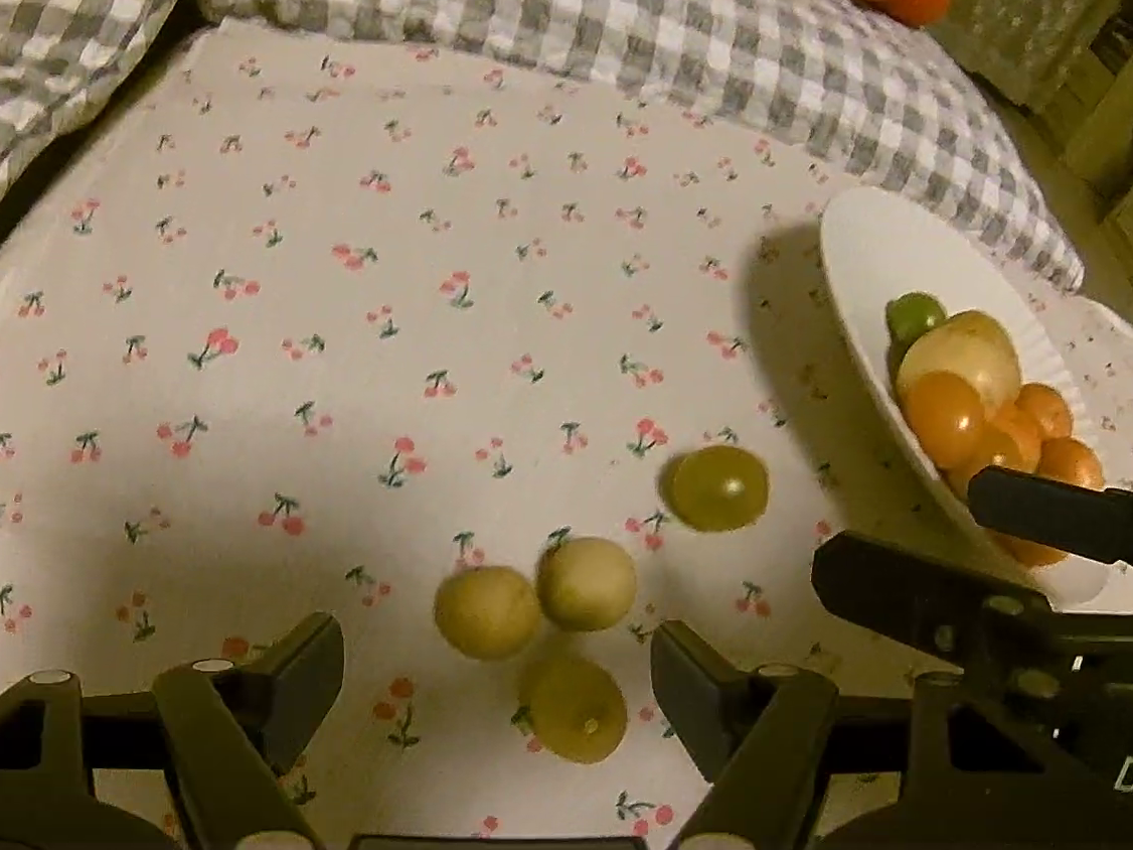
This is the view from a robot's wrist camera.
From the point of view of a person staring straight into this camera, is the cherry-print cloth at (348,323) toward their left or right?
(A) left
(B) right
(B) right
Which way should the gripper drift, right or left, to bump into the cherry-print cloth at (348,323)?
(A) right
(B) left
(B) left
